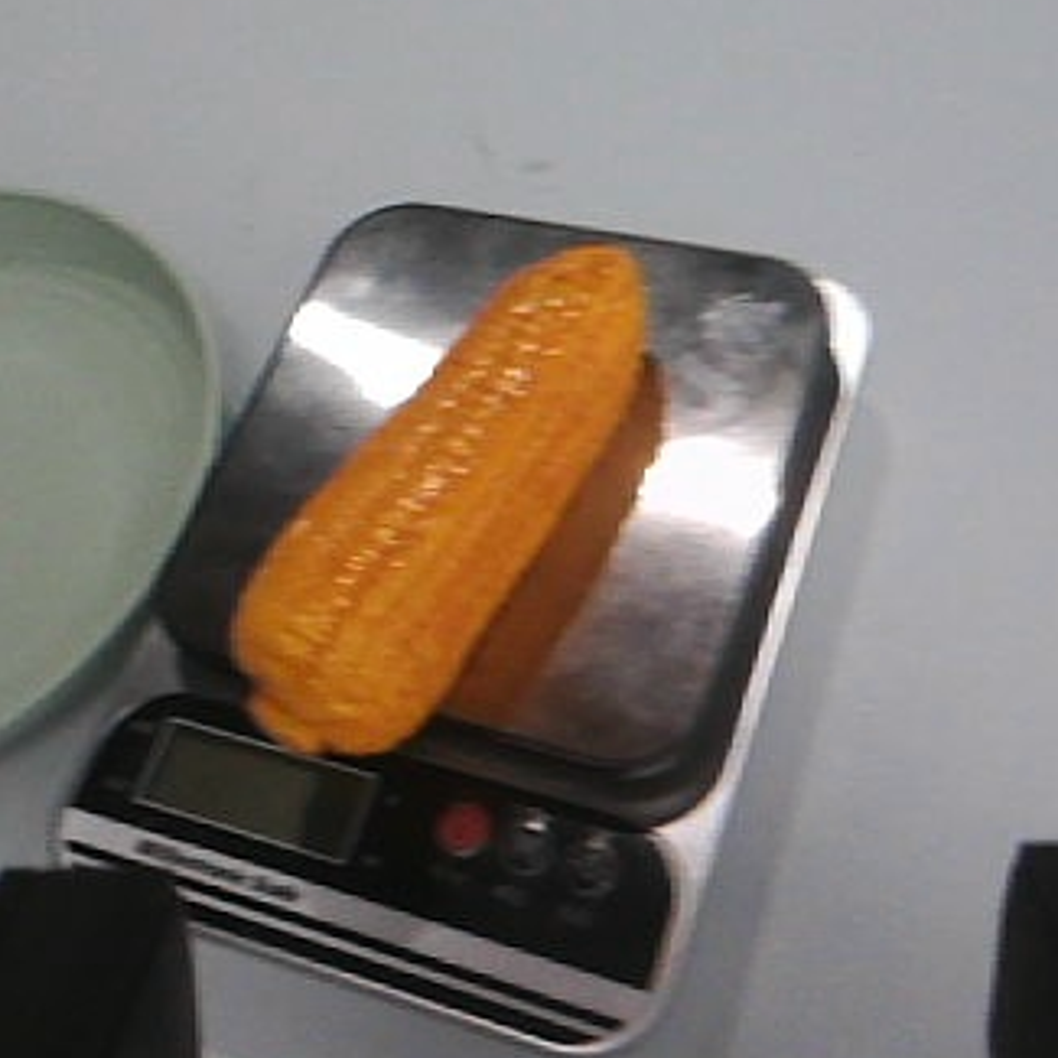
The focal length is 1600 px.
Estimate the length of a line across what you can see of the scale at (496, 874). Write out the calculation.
Real size ≈ 14.2 cm
Opposite edges: (199, 501), (764, 689)
Apparent size = sqrt((764 - 199)^2 + (689 - 501)^2) = 595 px
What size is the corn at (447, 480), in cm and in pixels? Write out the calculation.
Real size ≈ 13.1 cm
Opposite edges: (283, 739), (598, 245)
Apparent size = sqrt((598 - 283)^2 + (739 - 245)^2) = 586 px
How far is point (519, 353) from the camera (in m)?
0.345
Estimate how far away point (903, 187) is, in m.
0.451
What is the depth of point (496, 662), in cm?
35.0
